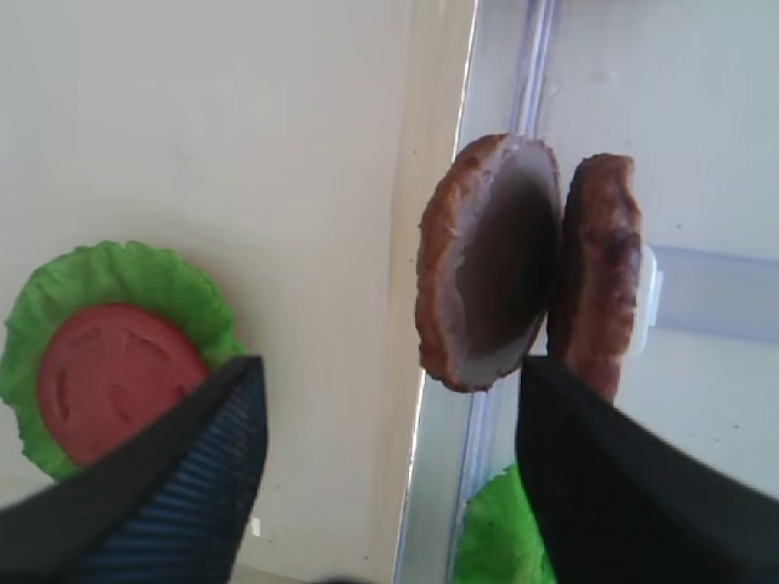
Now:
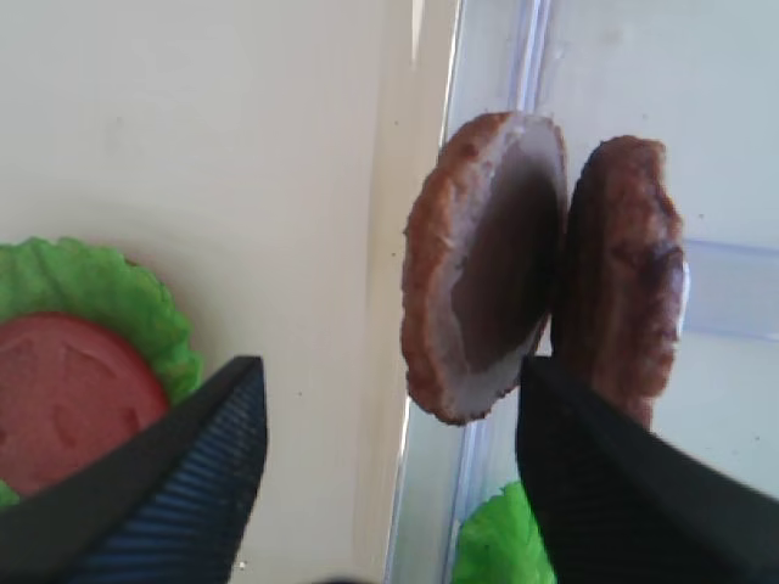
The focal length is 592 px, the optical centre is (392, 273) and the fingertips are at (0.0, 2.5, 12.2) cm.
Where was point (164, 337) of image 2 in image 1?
[212, 327]
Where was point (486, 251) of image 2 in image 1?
[486, 243]
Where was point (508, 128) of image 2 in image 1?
[505, 145]
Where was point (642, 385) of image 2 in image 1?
[609, 343]
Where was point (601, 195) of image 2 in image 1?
[580, 198]
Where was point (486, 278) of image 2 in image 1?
[486, 267]
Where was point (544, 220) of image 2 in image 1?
[539, 226]
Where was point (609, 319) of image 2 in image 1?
[582, 291]
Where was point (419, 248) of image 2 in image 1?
[430, 237]
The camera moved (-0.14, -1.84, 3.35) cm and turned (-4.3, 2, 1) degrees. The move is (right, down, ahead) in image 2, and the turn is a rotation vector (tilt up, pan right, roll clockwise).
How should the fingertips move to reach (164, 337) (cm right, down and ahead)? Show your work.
Same point in image 1: (212, 327)
Lens distortion: small
With the camera's turn undone = (212, 327) rotated by (4.3, -2, -1) degrees = (191, 286)
Shift in y = 286 - 337 = -51 px
Pixels from centre = 286 - 273 = 13 px
Depth = (focal length · move down - pixels from centre · move ahead) / shift = (592 · (-1.84) - 13 · 3.35) / (-51) = (-1089.28 - 43.55) / (-51) = -1132.83 / (-51) = 22.2 cm
Right of the camera = (x - centre x) · depth / focal length = (164 - 392) · 22.2 / 592 = -8.5 cm
Down from the camera = (y - centre y) · depth / focal length = (337 - 273) · 22.2 / 592 = 2.4 cm
From the fingertips = (right, down, depth) - fingertips = (-8.5, 2.4, 22.2) - (0.0, 2.5, 12.2) = (-8.5, -0.1, 10.0) cm
Between the fingers? no
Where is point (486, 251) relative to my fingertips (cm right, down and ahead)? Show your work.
Same point in image 1: (486, 243)
Lens distortion: small
With the camera's turn undone = (486, 243) rotated by (4.3, -2, -1) degrees = (465, 197)
Shift in y = 197 - 251 = -54 px
Pixels from centre = 197 - 273 = -76 px
Depth = (focal length · move down - pixels from centre · move ahead) / shift = (592 · (-1.84) - (-76) · 3.35) / (-54) = (-1089.28 - (-254.6)) / (-54) = -834.68 / (-54) = 15.5 cm
Right of the camera = (x - centre x) · depth / focal length = (486 - 392) · 15.5 / 592 = 2.5 cm
Down from the camera = (y - centre y) · depth / focal length = (251 - 273) · 15.5 / 592 = -0.6 cm
From the fingertips = (right, down, depth) - fingertips = (2.5, -0.6, 15.5) - (0.0, 2.5, 12.2) = (2.5, -3.1, 3.3) cm
Between the fingers? no
